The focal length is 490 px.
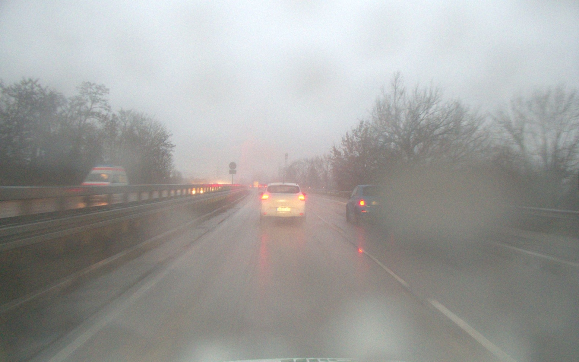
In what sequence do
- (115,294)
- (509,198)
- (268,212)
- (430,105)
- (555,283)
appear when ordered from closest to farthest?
1. (115,294)
2. (555,283)
3. (268,212)
4. (509,198)
5. (430,105)

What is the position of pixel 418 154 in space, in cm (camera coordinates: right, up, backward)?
(452, 83, -1773)

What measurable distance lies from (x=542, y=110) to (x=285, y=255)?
740 inches

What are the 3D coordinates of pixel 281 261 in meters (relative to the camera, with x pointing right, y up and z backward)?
(-0.43, -2.75, -16.92)

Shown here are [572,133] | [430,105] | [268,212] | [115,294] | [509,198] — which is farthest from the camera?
[430,105]

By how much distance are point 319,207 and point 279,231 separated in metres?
1.61

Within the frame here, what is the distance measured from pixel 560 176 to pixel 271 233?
56.3 ft

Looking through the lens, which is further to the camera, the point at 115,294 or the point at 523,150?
the point at 523,150

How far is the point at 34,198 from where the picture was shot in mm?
7534

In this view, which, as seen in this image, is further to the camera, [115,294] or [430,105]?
[430,105]

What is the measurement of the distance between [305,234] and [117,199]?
710 centimetres

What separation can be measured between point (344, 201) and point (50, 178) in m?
36.8

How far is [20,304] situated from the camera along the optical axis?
5616 mm

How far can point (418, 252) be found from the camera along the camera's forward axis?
58.2ft

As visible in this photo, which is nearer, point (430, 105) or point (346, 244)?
point (346, 244)

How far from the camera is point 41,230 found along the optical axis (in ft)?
24.3

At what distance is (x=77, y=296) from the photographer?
6584 mm

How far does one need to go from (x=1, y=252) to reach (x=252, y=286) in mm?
3325

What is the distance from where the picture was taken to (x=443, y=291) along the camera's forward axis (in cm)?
695

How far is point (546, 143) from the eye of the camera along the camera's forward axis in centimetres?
2713

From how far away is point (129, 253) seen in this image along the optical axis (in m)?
9.72

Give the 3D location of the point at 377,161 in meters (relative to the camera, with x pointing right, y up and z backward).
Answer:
(3.08, 0.59, -18.05)

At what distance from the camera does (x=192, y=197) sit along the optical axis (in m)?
24.0
